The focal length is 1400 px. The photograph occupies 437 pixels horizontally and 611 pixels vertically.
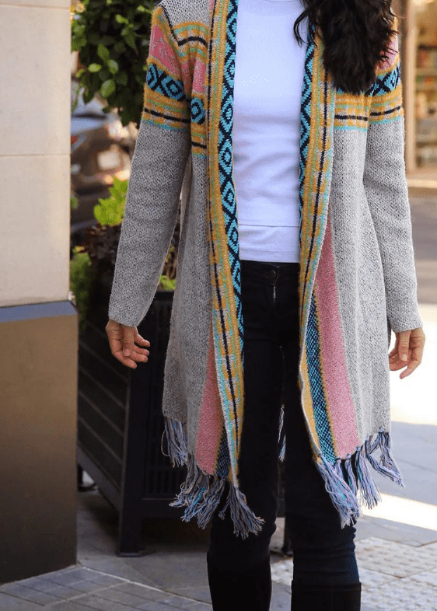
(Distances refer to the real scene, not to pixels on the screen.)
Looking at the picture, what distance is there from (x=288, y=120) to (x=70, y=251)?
2632 mm

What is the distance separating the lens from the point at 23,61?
448 centimetres

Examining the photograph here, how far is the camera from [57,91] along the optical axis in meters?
4.58

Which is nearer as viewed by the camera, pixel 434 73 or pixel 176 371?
pixel 176 371

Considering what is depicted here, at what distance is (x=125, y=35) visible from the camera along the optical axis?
4960 millimetres

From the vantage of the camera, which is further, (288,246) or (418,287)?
(418,287)

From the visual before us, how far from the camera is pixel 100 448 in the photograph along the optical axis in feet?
17.1

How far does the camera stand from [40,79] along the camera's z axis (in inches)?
178

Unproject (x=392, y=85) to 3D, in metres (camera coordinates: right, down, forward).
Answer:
(0.37, -0.46, 2.96)

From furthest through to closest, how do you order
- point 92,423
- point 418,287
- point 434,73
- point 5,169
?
point 434,73 → point 418,287 → point 92,423 → point 5,169

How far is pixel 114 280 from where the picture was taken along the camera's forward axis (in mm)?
3107

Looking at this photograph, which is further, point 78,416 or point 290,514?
point 78,416

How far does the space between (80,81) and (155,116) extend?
7.43ft

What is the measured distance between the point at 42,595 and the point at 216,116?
6.87 feet

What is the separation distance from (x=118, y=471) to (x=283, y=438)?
201 centimetres

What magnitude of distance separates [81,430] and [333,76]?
9.47 ft

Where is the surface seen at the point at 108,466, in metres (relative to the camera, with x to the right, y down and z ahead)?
(-0.40, 0.58, 5.07)

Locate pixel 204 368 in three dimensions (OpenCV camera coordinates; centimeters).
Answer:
(-3, 13, 297)

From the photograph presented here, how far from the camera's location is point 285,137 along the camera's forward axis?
2.87 m

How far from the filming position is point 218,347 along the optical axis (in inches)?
114

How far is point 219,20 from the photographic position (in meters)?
2.90

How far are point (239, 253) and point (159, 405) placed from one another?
1969 mm

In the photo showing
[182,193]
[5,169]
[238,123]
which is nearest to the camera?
[238,123]
